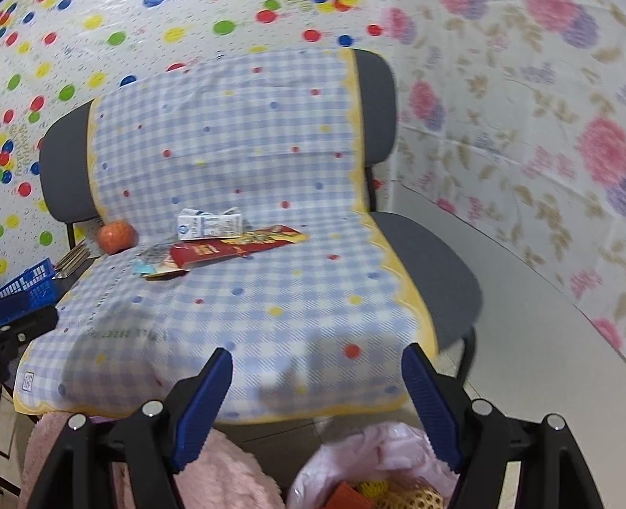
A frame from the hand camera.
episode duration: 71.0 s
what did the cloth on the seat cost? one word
Unknown
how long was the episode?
The episode lasted 71.0 s.
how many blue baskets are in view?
Just one
From this vantage point, how far off is the glossy red wrapper located at (235, 246)? Reply in plain English.
I'd say 17.0 in.
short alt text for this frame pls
Gripper facing a cloth-covered seat with litter
